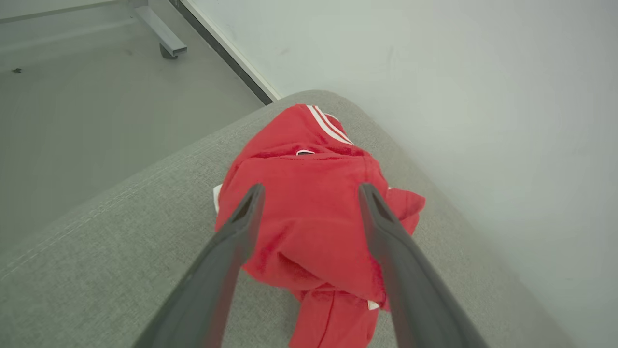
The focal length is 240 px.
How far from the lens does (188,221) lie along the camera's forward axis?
0.202 metres

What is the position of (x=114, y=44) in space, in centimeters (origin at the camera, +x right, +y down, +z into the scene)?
(-54.3, -39.0, 61.5)

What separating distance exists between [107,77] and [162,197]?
603mm

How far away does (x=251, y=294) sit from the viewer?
0.194 meters

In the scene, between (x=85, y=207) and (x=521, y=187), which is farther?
(x=521, y=187)

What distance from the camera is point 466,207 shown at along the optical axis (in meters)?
0.471

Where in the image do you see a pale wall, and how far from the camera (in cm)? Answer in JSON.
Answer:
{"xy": [458, 72], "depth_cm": 36.0}

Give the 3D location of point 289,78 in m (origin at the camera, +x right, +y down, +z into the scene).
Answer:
(-0.044, -0.241, 0.529)

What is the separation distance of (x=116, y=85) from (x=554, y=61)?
34.47 inches

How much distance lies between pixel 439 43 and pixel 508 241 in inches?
16.06

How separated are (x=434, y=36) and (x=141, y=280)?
0.475 metres

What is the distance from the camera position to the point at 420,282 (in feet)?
0.214

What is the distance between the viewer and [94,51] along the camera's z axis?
0.585 m

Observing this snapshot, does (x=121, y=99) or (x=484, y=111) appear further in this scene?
(x=121, y=99)

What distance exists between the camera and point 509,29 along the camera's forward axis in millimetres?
302

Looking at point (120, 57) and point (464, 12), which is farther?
point (120, 57)

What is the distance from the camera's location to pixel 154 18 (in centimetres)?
62.8

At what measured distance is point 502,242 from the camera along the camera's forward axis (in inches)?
18.48
